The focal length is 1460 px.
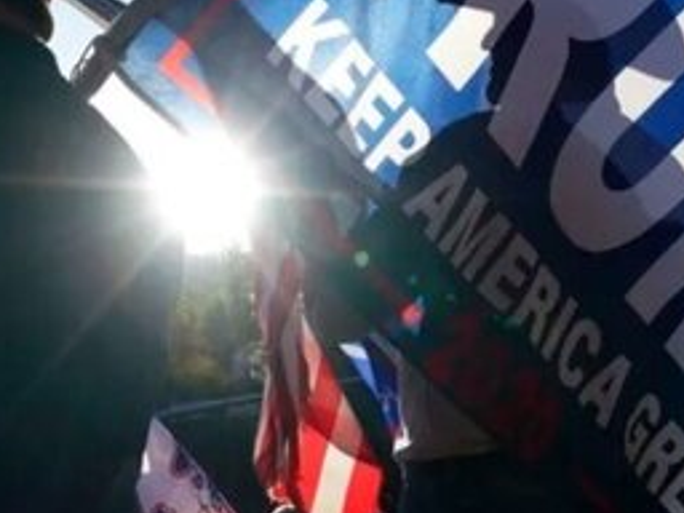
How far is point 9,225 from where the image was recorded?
185 centimetres

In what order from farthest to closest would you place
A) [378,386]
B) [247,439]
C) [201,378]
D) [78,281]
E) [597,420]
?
1. [201,378]
2. [247,439]
3. [378,386]
4. [597,420]
5. [78,281]

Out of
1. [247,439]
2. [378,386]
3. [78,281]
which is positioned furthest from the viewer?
[247,439]

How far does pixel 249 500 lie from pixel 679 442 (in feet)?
109

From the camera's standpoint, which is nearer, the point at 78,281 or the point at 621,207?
the point at 78,281

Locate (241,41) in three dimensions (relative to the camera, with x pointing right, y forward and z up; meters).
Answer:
(-0.20, 2.96, 0.44)

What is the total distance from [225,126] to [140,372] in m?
1.00

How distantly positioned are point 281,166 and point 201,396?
156 ft

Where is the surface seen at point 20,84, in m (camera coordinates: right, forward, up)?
(-0.44, 1.96, 0.23)

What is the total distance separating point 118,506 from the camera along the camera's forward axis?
1981 mm

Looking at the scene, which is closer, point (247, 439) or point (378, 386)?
point (378, 386)

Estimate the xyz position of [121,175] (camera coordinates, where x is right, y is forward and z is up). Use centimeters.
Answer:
(-32, 211, 12)

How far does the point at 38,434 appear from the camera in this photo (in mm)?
1813

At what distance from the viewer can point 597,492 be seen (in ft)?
9.14

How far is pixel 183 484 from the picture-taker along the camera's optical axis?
22.2 feet

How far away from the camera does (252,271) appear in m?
3.90

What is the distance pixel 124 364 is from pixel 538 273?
3.69 ft

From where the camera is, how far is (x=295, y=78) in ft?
9.73

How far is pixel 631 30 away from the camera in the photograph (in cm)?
304

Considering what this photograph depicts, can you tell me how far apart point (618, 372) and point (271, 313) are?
1.06m

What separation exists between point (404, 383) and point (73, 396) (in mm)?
1200

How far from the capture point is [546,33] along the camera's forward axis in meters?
3.00

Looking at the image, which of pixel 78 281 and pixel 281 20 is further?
pixel 281 20
